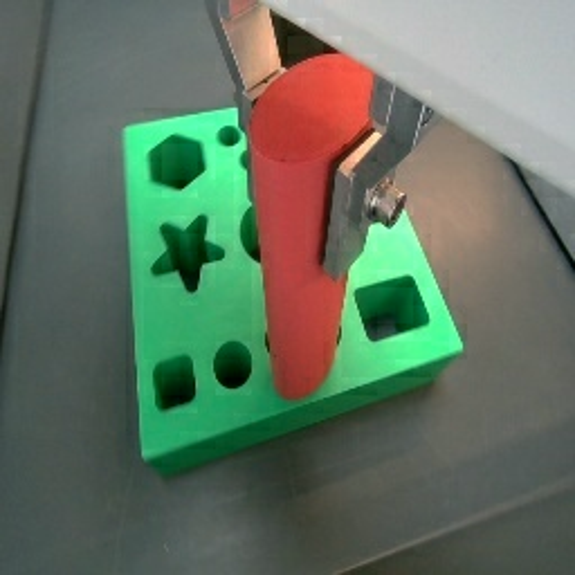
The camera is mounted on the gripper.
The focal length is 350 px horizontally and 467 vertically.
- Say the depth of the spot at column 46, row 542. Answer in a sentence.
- Looking through the camera, the spot at column 46, row 542 is about 238mm away.
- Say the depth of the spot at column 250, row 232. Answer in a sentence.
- Looking through the camera, the spot at column 250, row 232 is about 319mm away.
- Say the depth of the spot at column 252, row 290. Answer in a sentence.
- Looking through the camera, the spot at column 252, row 290 is about 268mm away.
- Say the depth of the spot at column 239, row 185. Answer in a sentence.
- Looking through the camera, the spot at column 239, row 185 is about 309mm away.
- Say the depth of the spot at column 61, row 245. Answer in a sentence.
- Looking through the camera, the spot at column 61, row 245 is about 331mm away.
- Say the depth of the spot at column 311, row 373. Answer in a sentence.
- Looking through the camera, the spot at column 311, row 373 is about 210mm away.
